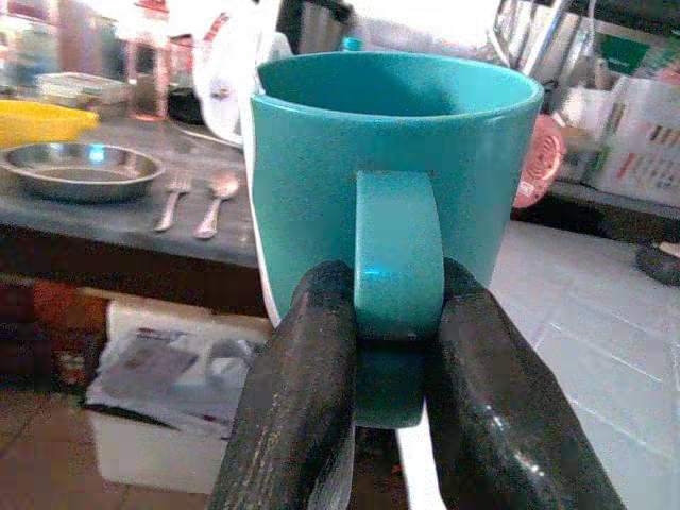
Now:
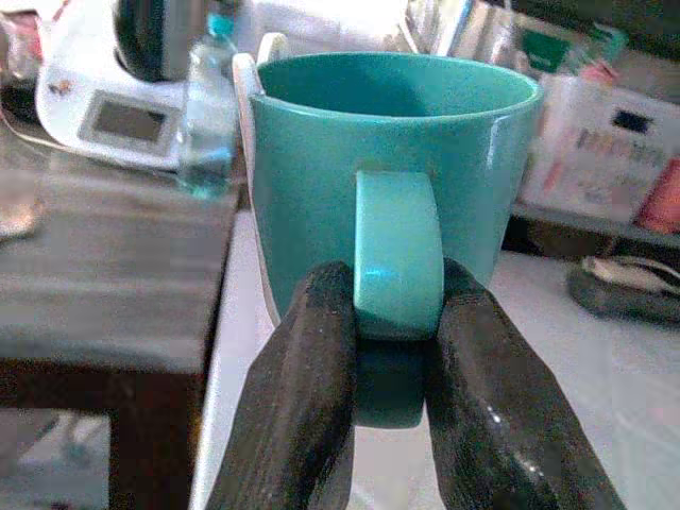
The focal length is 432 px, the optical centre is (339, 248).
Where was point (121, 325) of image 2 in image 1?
hidden
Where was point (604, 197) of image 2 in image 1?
[675, 185]
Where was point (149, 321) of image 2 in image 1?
hidden
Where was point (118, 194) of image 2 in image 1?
hidden
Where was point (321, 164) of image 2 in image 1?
moved
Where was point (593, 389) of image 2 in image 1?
[653, 324]
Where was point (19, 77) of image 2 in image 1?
[176, 86]
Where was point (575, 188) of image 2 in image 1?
[647, 178]
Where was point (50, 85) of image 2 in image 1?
[213, 92]
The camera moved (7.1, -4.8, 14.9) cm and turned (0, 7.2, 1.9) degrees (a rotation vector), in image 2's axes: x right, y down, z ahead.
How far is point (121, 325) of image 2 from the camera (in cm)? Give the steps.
Match in image 1: hidden, so can't triangulate
Depth by eye ≈ 30.9 cm
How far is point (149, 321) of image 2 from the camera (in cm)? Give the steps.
Match in image 1: hidden, so can't triangulate
Depth by eye ≈ 32.0 cm
